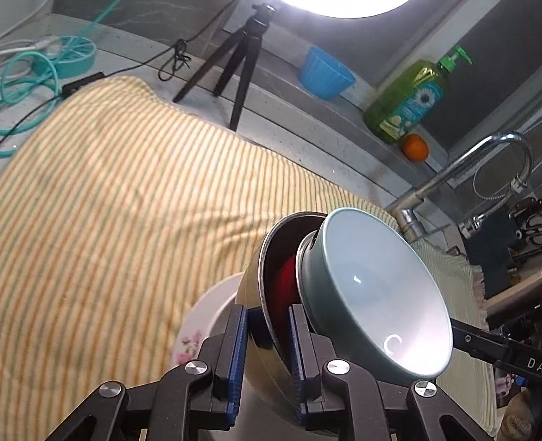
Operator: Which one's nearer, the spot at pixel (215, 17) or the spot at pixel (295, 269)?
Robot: the spot at pixel (295, 269)
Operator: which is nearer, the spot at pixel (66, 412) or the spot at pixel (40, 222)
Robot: the spot at pixel (66, 412)
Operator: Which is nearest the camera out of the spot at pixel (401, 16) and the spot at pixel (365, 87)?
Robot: the spot at pixel (401, 16)
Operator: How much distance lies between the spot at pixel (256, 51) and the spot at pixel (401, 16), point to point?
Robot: 0.379 m
